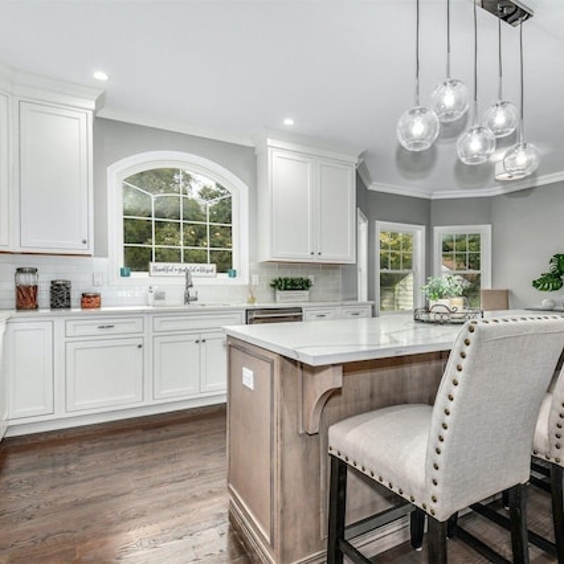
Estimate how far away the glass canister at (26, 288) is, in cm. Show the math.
Endpoints: (25, 266), (25, 310)
Real span ≈ 34.2 cm
Span in pixels = 310 − 266 = 44 px
Focal length ≈ 410 px
Depth = focal length × real span / span in pixels = 410 × 34.2 / 44 = 318.7 cm
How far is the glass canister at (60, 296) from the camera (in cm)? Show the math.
Endpoints: (60, 279), (60, 309)
Real span ≈ 24.6 cm
Span in pixels = 309 − 279 = 30 px
Depth = focal length × real span / span in pixels = 410 × 24.6 / 30 = 336.2 cm
